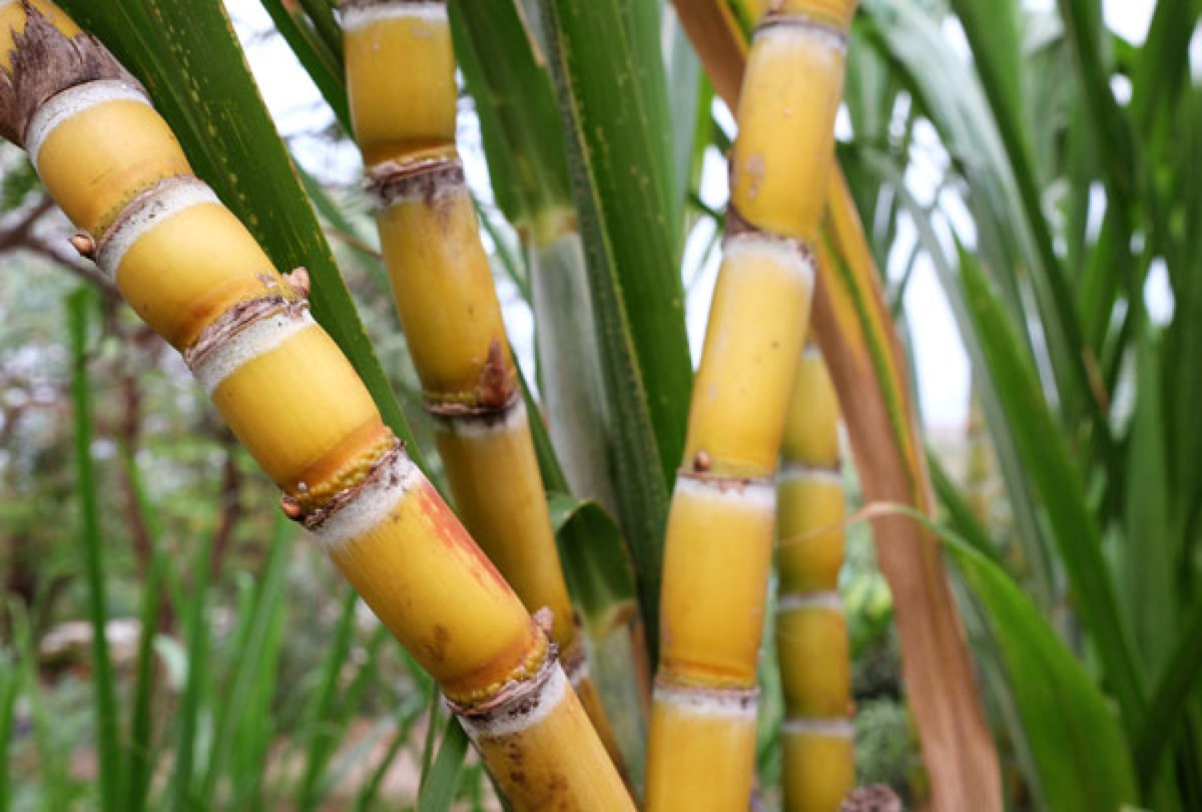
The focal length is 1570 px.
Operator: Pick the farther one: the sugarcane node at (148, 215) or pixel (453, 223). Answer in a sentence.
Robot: My answer is pixel (453, 223).
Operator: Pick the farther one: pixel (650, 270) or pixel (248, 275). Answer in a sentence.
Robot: My answer is pixel (650, 270).
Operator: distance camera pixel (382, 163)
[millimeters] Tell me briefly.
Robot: Roughly 479 millimeters.
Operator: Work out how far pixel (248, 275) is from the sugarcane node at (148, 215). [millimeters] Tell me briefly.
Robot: 31 millimeters or so.
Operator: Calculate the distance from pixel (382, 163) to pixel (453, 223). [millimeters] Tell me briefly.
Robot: approx 28 millimeters
